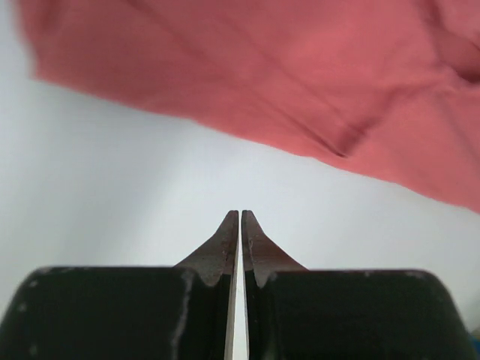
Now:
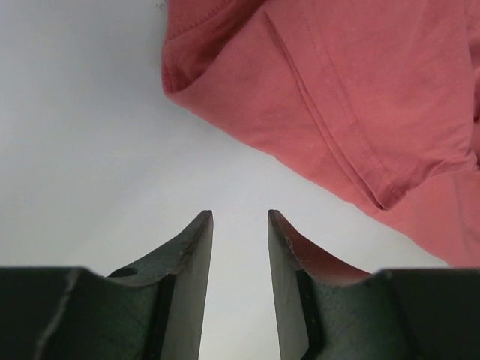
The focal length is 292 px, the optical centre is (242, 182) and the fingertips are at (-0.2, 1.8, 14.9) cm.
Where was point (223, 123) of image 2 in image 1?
[105, 92]
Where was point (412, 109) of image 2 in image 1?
[339, 30]
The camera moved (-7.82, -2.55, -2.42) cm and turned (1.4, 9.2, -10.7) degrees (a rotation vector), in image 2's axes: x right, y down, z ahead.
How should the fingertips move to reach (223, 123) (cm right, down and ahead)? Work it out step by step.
In image 1: (105, 92)
Lens distortion: small
Corrected for the turn = (105, 92) rotated by (-1.4, -9.2, 10.7) degrees = (65, 62)
Disparity in x = 65 − 223 = -158 px
Pixels from centre = 65 − 242 = -177 px
Depth = (focal length × move right − pixels from centre × move ahead) / disparity = (292 × (-7.82) − (-177) × (-2.42)) / (-158) = (-2283.44 − 428.34) / (-158) = -2711.78 / (-158) = 17.2 cm
Right of the camera = (x − centre x) × depth / focal length = (223 − 242) × 17.2 / 292 = -1.1 cm
Down from the camera = (y − centre y) × depth / focal length = (123 − 182) × 17.2 / 292 = -3.5 cm
From the fingertips = (right, down, depth) − fingertips = (-1.1, -3.5, 17.2) − (-0.2, 1.8, 14.9) = (-0.9, -5.3, 2.3) cm
Between the fingers? no
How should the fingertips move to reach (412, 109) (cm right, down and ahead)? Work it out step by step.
In image 1: (339, 30)
Lens distortion: small
Corrected for the turn = (339, 30) rotated by (-1.4, -9.2, 10.7) degrees = (313, 61)
Disparity in x = 313 − 412 = -99 px
Pixels from centre = 313 − 242 = 71 px
Depth = (focal length × move right − pixels from centre × move ahead) / disparity = (292 × (-7.82) − 71 × (-2.42)) / (-99) = (-2283.44 − (-171.82)) / (-99) = -2111.62 / (-99) = 21.3 cm
Right of the camera ≈ 12.6 cm
Down from the camera ≈ -5.4 cm
From the fingertips = (right, down, depth) − fingertips = (12.6, -5.4, 21.3) − (-0.2, 1.8, 14.9) = (12.8, -7.2, 6.4) cm
Between the fingers? no
